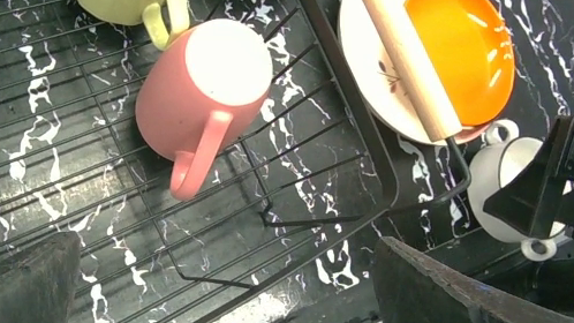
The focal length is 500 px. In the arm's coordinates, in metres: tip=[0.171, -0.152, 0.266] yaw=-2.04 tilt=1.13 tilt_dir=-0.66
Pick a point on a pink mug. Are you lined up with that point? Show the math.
Pink mug: pixel (209, 80)
Spot straight below the gripper: (101, 276)
Offset right in the picture ~ 0.040 m
Offset up in the picture ~ 0.114 m
Picture right, in the arm's axes = (cos(yaw), sin(yaw)) = (cos(-2.04), sin(-2.04)) = (-0.452, -0.892)
Picture up, in the arm's axes = (-sin(yaw), cos(yaw)) = (0.892, -0.452)
Move = offset right * picture right + offset up * picture up = 0.040 * (-0.452, -0.892) + 0.114 * (0.892, -0.452) = (0.084, -0.087) m
Goal = tip + move = (0.171, -0.152) + (0.084, -0.087) = (0.255, -0.239) m
Distance to move = sqrt(0.084**2 + (-0.087)**2) = 0.121 m
Lined up (within 0.02 m)? 0.121 >= 0.02, so no
